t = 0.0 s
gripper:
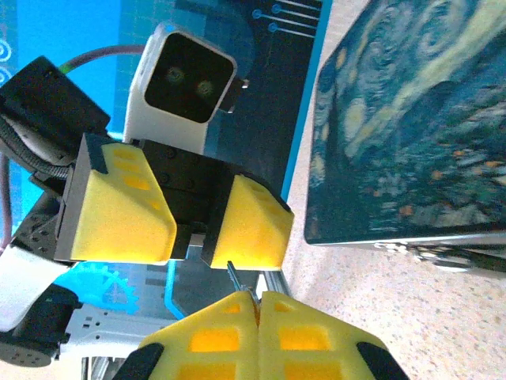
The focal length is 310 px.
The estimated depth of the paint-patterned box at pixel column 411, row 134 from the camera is 6.2 inches.
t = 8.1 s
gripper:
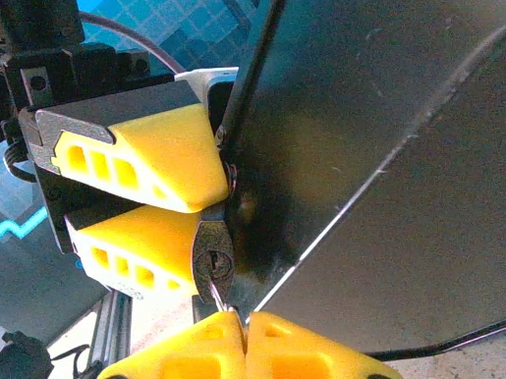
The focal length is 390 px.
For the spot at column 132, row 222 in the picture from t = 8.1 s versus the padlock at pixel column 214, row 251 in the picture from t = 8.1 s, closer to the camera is the padlock at pixel column 214, row 251 in the picture from t = 8.1 s.
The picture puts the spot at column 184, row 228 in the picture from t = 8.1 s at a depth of 5.8 inches.
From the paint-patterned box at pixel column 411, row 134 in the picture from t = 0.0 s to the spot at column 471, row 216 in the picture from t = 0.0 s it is 2.3 inches.
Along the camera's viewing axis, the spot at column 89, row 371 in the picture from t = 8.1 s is 22.0 inches out.
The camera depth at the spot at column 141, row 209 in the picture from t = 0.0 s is 4.2 inches.
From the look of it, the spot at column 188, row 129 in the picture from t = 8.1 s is 5.0 inches from the camera.
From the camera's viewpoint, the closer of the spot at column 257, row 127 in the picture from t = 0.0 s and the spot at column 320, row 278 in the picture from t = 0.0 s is the spot at column 320, row 278 in the picture from t = 0.0 s.
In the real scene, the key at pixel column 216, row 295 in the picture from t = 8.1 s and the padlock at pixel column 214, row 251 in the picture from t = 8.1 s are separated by 0.6 inches, point to point.
